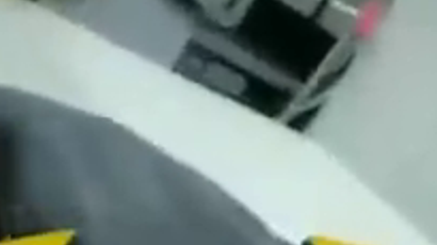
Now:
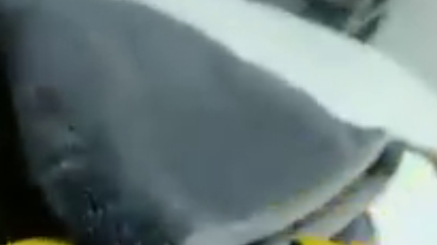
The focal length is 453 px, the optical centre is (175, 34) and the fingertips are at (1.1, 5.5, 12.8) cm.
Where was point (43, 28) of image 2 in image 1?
[27, 150]
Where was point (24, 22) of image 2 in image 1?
[9, 139]
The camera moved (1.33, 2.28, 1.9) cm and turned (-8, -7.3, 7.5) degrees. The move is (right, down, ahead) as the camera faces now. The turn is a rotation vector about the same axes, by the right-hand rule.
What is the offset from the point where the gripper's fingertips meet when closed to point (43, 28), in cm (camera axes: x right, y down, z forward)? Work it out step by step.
Same point in image 1: (27, 150)
Lens distortion: too large to triangulate
Depth ~ 15.0 cm
Right of the camera = (x - centre x) * depth / focal length = (43 - 175) * 15.0 / 453 = -4.4 cm
Down from the camera = (y - centre y) * depth / focal length = (28 - 34) * 15.0 / 453 = -0.2 cm
From the fingertips = (right, down, depth) - fingertips = (-4.4, -0.2, 15.0) - (1.1, 5.5, 12.8) = (-5.5, -5.7, 2.2) cm
Is that point where the fingertips would close? no
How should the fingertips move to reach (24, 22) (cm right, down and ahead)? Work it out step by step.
Same point in image 1: (9, 139)
Lens distortion: noticeable, but triangulation still works here
Without the rotation = (9, 139) rotated by (8, 7.3, -7.5) degrees = (85, 87)
Disparity in y = 87 - 22 = 65 px
Pixels from centre = 87 - 34 = 53 px
Depth = (focal length * move down - pixels from centre * move ahead) / disparity = (453 * 2.28 - 53 * 1.9) / 65 = (1032.84 - 100.7) / 65 = 932.14 / 65 = 14.3 cm
Right of the camera ~ -5.0 cm
Down from the camera ~ -0.4 cm
From the fingertips = (right, down, depth) - fingertips = (-5.0, -0.4, 14.3) - (1.1, 5.5, 12.8) = (-6.1, -5.9, 1.5) cm
Is that point where the fingertips would close? no
